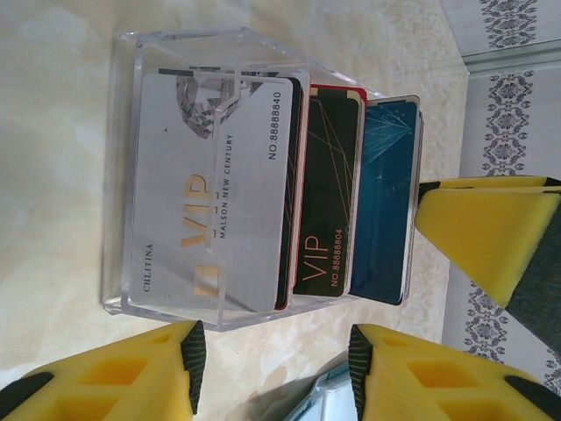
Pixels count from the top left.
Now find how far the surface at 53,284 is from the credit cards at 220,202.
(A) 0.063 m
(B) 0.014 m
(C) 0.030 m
A
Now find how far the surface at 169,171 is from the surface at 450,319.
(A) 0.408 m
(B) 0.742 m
B
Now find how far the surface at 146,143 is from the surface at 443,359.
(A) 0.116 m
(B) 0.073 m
A
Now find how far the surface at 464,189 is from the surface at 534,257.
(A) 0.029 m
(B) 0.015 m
A
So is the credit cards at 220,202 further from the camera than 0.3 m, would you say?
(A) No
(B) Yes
A
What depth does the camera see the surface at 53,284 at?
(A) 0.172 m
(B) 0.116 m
B
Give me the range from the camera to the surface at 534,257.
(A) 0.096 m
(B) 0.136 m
A
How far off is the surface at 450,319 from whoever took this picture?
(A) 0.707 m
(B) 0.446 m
A
